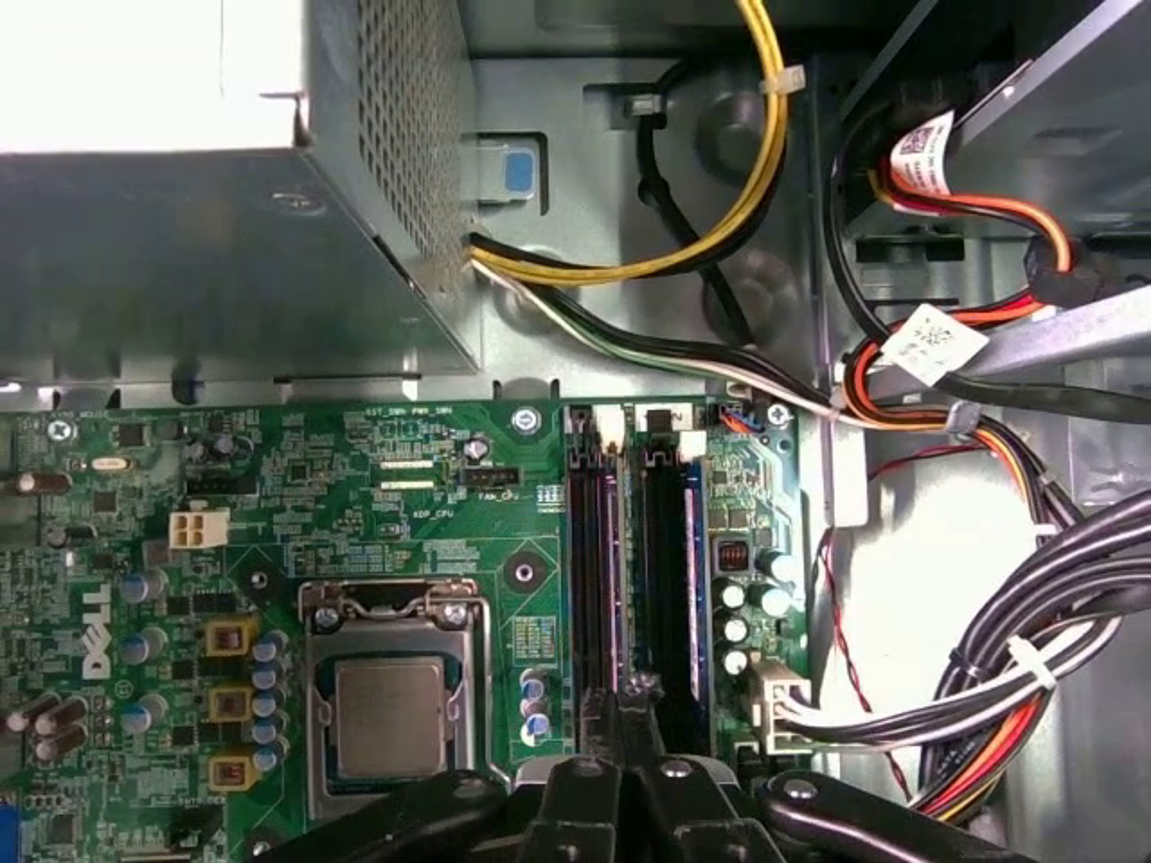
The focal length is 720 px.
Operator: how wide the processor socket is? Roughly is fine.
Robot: 30mm
